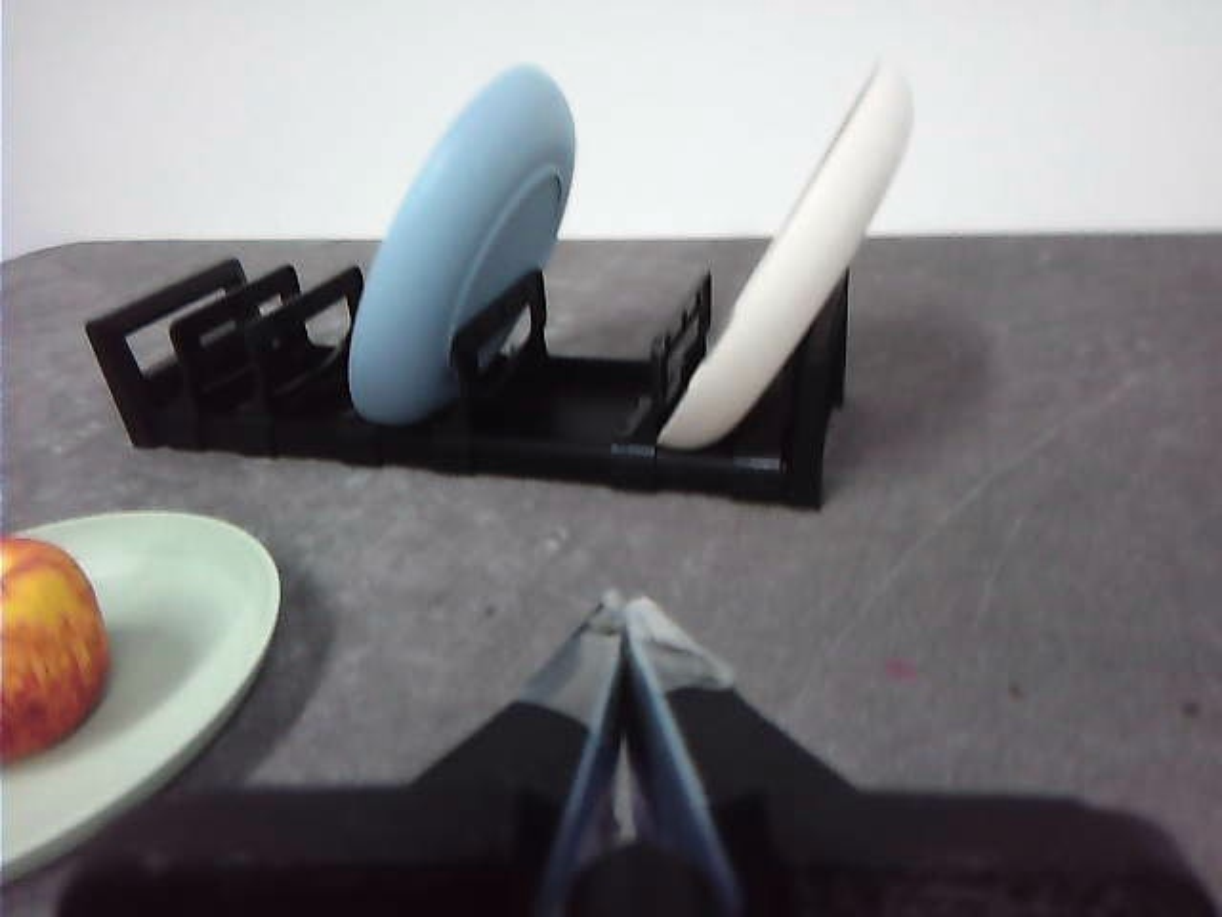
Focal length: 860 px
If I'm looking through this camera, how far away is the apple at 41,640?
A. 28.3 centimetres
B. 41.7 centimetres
A.
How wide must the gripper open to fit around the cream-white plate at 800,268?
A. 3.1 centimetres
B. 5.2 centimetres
A.
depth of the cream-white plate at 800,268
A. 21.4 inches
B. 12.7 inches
B.
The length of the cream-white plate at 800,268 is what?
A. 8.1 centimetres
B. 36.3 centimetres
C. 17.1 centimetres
C.
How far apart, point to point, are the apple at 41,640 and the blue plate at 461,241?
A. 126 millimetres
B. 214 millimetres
B.
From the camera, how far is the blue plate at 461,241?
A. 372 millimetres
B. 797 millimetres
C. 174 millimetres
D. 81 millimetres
A.
